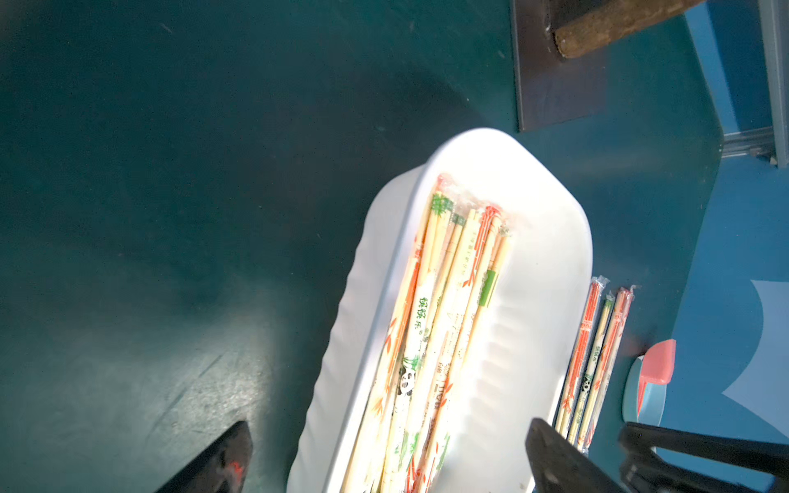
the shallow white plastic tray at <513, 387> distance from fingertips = 14.8cm.
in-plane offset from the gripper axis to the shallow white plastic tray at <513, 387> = Right 9.2cm, down 8.5cm.
